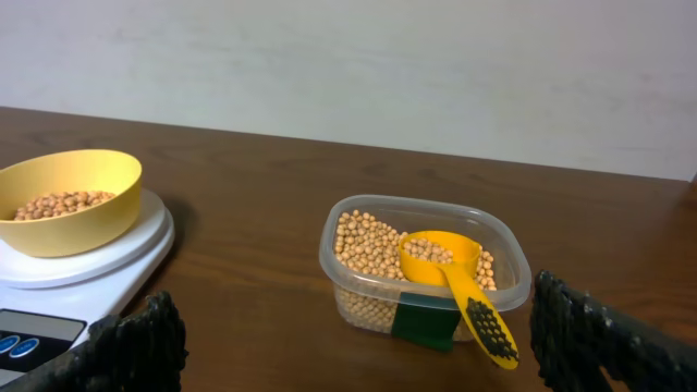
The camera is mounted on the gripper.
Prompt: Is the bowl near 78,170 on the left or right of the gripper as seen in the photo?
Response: Left.

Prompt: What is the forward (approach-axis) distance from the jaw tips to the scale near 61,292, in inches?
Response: 5.6 in.

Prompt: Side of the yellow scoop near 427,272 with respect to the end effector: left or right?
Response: Right.

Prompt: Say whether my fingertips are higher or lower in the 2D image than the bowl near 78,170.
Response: Lower.

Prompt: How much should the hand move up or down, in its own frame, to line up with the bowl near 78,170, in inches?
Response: Down 1.9 in.

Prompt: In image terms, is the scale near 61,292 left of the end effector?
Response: Yes.

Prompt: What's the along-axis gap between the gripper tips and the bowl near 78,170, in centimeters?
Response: 24.6 cm.

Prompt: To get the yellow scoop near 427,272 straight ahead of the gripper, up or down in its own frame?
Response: Down.

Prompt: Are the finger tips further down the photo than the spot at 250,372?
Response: No.

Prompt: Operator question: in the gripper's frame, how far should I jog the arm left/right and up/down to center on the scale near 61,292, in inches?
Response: Left 8.7 in, then down 4.4 in.

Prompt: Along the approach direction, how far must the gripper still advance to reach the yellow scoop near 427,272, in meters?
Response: 0.146 m.

